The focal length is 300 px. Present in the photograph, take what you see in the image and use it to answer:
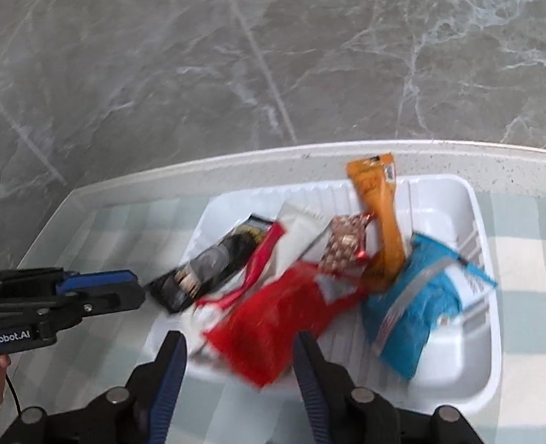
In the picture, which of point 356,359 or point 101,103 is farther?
point 101,103

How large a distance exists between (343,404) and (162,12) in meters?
0.307

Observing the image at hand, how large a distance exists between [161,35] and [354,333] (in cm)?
31.0

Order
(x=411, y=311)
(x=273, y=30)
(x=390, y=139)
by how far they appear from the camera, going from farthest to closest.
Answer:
(x=390, y=139), (x=273, y=30), (x=411, y=311)

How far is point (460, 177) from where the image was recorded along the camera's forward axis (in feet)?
0.771

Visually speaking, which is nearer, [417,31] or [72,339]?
[417,31]

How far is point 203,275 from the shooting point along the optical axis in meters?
0.244

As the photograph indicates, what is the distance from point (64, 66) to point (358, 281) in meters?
0.403

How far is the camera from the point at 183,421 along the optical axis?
0.647 ft

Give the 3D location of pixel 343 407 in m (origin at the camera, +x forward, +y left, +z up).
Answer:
(0.070, -0.021, -0.050)

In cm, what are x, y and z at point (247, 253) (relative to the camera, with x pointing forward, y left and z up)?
(26.7, 2.3, -2.8)

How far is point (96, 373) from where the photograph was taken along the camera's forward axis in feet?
0.832

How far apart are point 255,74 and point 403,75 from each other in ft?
0.423

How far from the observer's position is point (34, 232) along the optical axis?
42.6 cm

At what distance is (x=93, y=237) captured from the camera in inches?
17.41

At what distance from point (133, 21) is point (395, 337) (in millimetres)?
345

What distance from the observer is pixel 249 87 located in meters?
0.266

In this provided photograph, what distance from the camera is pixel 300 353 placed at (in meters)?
0.101

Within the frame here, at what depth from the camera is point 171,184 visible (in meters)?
0.386

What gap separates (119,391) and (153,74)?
0.991 feet

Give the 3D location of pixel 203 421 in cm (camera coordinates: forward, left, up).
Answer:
(19.4, 5.2, -15.5)

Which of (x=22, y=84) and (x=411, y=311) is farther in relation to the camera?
(x=22, y=84)

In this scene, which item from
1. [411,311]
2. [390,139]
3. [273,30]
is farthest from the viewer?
[390,139]
